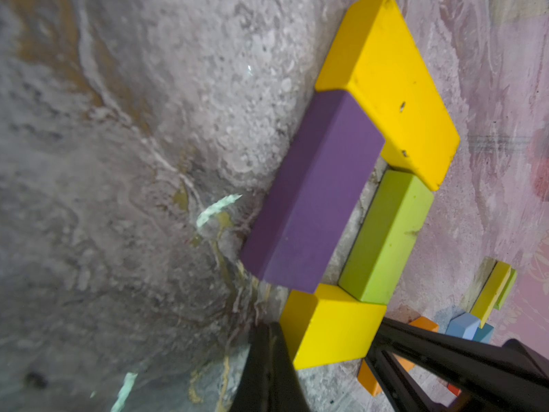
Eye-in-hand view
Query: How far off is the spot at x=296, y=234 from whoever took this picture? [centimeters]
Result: 7.3 centimeters
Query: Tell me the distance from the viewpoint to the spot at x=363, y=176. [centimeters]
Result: 8.4 centimeters
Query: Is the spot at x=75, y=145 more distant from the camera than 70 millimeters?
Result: no
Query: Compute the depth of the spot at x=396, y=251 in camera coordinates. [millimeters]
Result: 115 millimeters
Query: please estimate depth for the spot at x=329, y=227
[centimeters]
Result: 8.1 centimeters
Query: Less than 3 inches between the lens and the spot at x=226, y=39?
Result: yes
